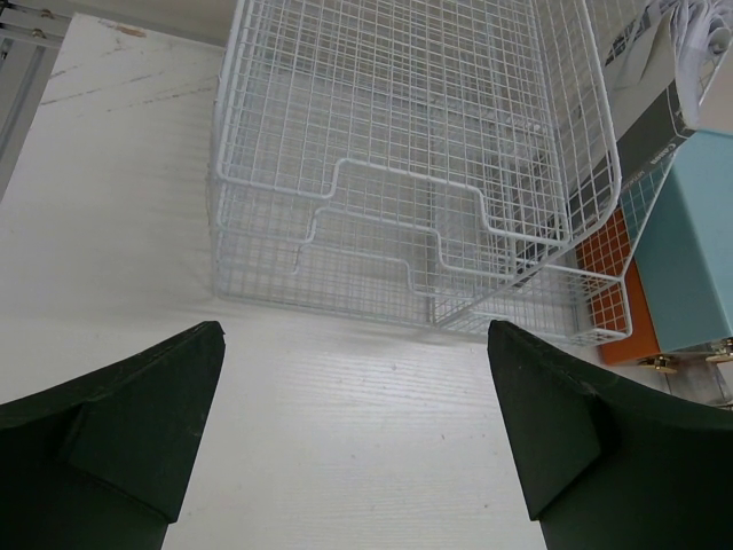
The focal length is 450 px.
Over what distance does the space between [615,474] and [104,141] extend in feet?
1.656

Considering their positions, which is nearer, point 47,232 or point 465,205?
point 47,232

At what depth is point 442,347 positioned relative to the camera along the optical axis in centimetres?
46.3

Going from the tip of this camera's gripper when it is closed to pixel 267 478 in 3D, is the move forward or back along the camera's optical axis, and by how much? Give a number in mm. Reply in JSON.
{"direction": "forward", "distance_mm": 225}

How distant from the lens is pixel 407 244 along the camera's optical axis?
1.622 ft

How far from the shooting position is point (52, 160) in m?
0.418

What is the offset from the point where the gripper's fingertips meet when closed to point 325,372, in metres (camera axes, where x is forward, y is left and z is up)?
(0.270, 0.035, -0.069)

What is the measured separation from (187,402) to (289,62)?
1.646 feet

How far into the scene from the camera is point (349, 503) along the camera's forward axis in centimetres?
38.6

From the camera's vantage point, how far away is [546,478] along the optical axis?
0.102 metres

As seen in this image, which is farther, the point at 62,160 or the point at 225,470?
the point at 62,160

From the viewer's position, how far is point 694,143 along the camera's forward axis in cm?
45.7

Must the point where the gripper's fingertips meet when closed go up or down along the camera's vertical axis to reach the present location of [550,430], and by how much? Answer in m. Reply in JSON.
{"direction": "down", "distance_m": 0.017}

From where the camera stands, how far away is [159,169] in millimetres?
445

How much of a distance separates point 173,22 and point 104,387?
55.9cm

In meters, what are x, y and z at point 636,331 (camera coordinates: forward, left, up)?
(0.466, -0.280, -0.053)

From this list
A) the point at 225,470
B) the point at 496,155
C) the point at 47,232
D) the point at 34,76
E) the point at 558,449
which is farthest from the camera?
the point at 496,155

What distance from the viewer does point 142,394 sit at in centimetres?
9.9

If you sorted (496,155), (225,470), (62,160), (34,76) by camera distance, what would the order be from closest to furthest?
1. (225,470)
2. (62,160)
3. (34,76)
4. (496,155)

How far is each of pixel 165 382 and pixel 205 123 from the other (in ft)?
1.429

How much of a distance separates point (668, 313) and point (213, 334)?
0.446m

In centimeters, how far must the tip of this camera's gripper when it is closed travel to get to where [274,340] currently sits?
28.3

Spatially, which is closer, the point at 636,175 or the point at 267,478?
the point at 636,175

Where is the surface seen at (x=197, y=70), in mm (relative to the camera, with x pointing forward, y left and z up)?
(500, 194, 237)

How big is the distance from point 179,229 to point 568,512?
0.416 metres

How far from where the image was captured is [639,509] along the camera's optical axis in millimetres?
68

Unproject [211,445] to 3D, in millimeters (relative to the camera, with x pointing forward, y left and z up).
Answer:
(371, 132, -136)
